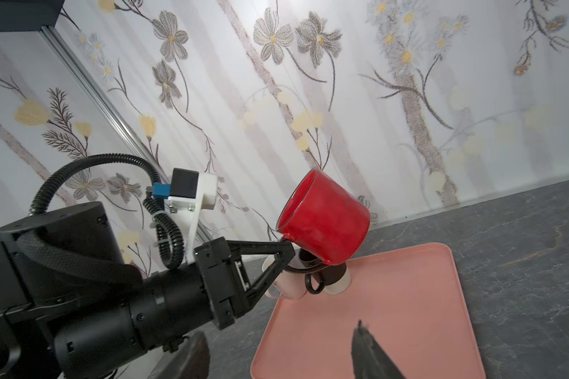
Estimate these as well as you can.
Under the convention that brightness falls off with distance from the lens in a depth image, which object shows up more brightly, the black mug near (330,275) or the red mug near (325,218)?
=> the red mug
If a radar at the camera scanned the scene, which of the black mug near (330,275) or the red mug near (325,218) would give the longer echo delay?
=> the black mug
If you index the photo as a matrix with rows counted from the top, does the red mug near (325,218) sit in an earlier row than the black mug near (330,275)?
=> yes
